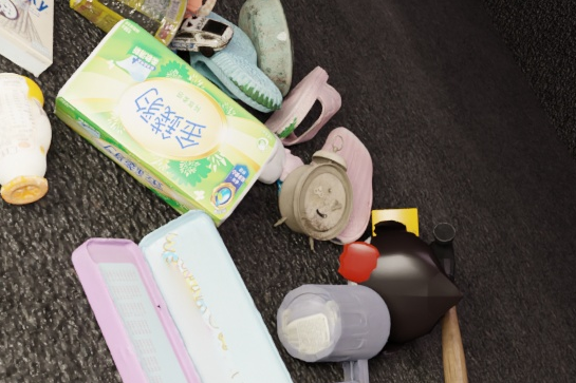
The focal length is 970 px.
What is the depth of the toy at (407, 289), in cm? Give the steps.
Opposite edges: (359, 240), (428, 334)
True size parallel to the image plane ≈ 14.2 cm
Size in the image = sqrt((428 - 359)^2 + (334 - 240)^2) = 117 px
Depth = focal length * true size / size in the image = 970 * 14.2 / 117 = 117.7 cm
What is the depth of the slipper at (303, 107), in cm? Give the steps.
Opposite edges: (326, 71), (270, 130)
True size parallel to the image plane ≈ 11.3 cm
Size in the image = sqrt((326 - 270)^2 + (130 - 71)^2) = 81 px
Depth = focal length * true size / size in the image = 970 * 11.3 / 81 = 135.3 cm
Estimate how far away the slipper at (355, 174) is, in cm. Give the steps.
Opposite edges: (334, 128), (361, 237)
True size parallel to the image plane ≈ 15.3 cm
Size in the image = sqrt((361 - 334)^2 + (237 - 128)^2) = 112 px
Depth = focal length * true size / size in the image = 970 * 15.3 / 112 = 132.5 cm
